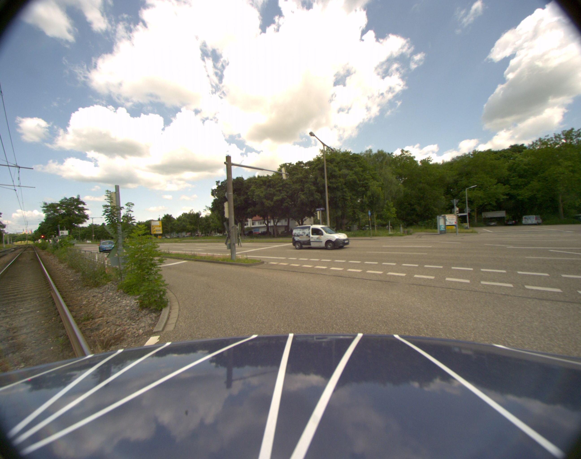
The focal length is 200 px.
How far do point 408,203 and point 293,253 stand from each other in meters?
38.3

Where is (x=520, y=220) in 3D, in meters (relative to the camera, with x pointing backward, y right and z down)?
(-46.63, 52.22, -2.58)

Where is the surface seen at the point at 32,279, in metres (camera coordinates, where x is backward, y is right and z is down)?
(-10.26, -13.04, 2.41)

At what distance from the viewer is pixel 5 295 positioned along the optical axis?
7.45 metres

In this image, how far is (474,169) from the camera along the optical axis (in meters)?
46.6

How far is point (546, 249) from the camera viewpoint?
9440 millimetres

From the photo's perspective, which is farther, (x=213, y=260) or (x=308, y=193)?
(x=308, y=193)

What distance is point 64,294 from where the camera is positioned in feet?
23.5

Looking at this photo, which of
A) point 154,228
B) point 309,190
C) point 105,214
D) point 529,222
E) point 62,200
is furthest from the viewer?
point 154,228

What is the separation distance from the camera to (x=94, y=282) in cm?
709

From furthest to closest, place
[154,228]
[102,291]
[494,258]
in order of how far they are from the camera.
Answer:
[154,228], [494,258], [102,291]

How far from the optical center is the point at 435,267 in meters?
7.29

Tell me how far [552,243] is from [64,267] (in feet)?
97.6

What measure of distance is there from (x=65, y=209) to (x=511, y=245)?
251 ft

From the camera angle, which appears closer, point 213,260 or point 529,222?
point 213,260

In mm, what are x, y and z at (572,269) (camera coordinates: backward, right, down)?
(-5944, 8193, 1105)

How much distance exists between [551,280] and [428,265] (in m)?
2.87

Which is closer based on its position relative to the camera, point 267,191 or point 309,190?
point 309,190

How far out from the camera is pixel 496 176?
149ft

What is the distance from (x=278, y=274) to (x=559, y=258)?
34.1 ft

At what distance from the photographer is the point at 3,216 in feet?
196

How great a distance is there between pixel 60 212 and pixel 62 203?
8.24 ft

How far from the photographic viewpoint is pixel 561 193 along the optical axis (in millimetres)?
36105
